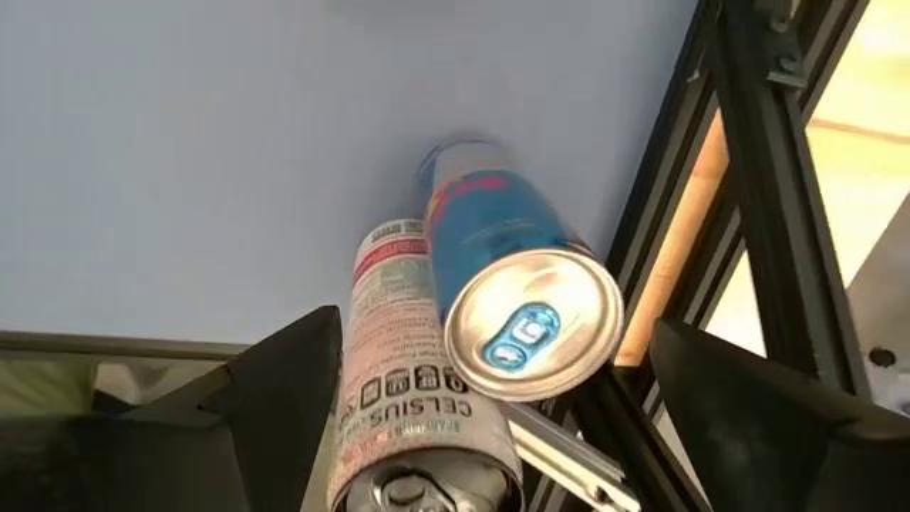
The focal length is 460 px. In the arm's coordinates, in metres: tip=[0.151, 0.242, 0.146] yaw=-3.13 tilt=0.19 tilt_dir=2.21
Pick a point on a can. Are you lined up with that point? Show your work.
Can: pixel (529, 297)
Going straight down, the gripper lands at: (493, 295)
Offset right in the image ≈ 0.010 m
Offset up in the image ≈ -0.002 m
Image right, in the arm's axes = (cos(yaw), sin(yaw)) = (cos(-3.13), sin(-3.13)) = (-1.000, -0.012)
Image up, in the arm's axes = (-sin(yaw), cos(yaw)) = (0.012, -1.000)
Move = offset right * image right + offset up * image up = 0.010 * (-1.000, -0.012) + (-0.002) * (0.012, -1.000) = (-0.010, 0.002) m
Goal = tip + move = (0.151, 0.242) + (-0.010, 0.002) = (0.141, 0.244) m
Length of the move = sqrt((-0.010)^2 + 0.002^2) = 0.010 m
Lined up (within 0.02 m)? 0.010 < 0.02, so yes
